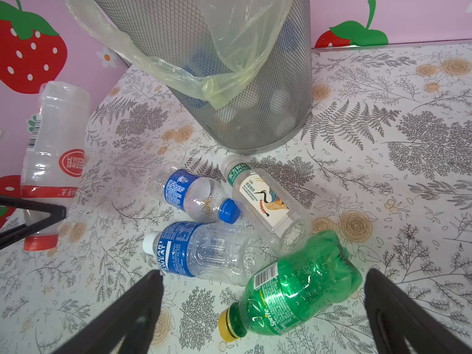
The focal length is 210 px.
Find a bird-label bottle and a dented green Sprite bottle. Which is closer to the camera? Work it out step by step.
Bird-label bottle: at (266, 201), depth ≈ 24.8 cm
Dented green Sprite bottle: at (294, 291), depth ≈ 19.7 cm
Depths: 19.7 < 24.8
Answer: dented green Sprite bottle
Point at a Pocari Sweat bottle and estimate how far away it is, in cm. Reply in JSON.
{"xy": [201, 250], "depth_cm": 24.6}
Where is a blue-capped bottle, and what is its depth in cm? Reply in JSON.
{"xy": [191, 193], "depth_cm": 29.6}
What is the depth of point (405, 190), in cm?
27.0
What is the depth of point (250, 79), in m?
0.23
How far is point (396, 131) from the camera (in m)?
0.31
